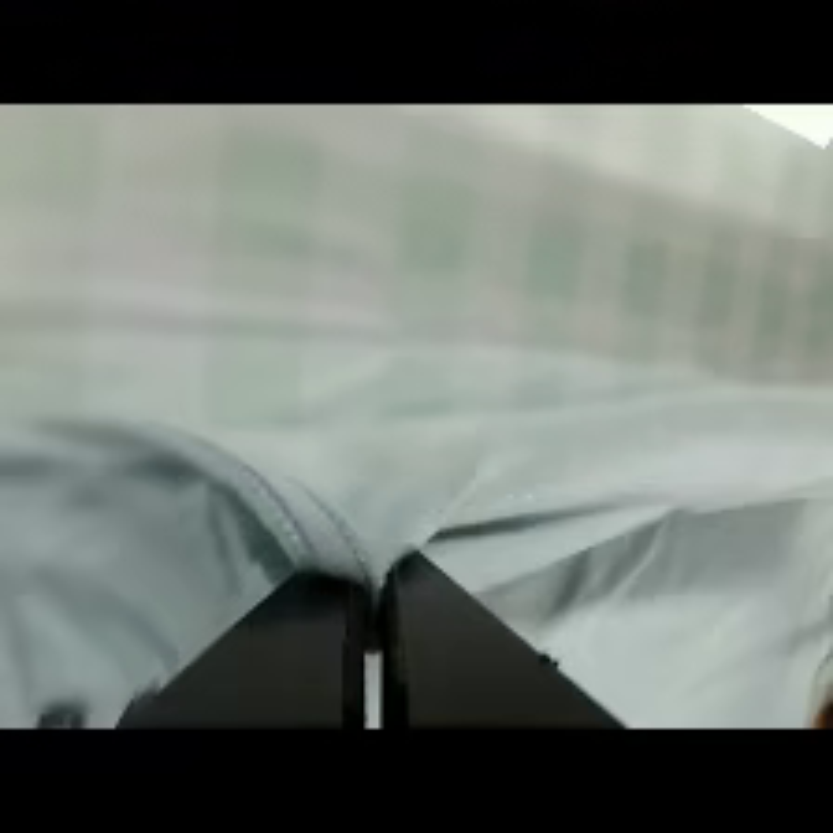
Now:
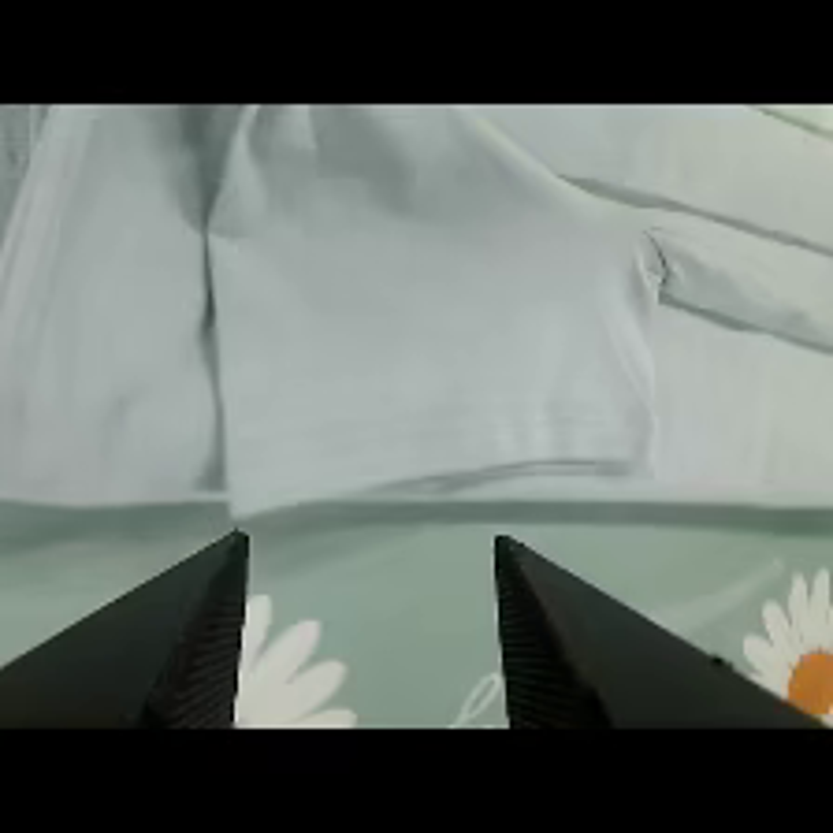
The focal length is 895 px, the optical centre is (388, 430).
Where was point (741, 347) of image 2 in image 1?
[594, 624]
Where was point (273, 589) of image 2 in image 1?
out of view
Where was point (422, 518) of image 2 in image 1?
out of view
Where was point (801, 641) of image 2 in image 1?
out of view
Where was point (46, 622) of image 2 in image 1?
out of view
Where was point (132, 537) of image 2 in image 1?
out of view
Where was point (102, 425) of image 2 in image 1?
out of view
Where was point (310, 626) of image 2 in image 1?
out of view
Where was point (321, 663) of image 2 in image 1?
out of view
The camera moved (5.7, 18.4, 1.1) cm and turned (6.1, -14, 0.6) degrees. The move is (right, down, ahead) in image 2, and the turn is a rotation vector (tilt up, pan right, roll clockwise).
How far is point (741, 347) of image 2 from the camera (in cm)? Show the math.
In image 1: (594, 624)
Lens distortion: small
Without the rotation = (594, 624) rotated by (-6.1, 14, -0.6) degrees = (857, 747)
Disparity in y = 747 - 347 = 400 px
Pixels from centre = 747 - 430 = 317 px
Depth = (focal length * move down - pixels from centre * move ahead) / disparity = (895 * 18.4 - 317 * 1.1) / 400 = (16468 - 348.7) / 400 = 16119.3 / 400 = 40.3 cm
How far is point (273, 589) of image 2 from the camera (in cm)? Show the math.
In image 1: out of view, so can't triangulate
Estimated depth ~ 30.2 cm
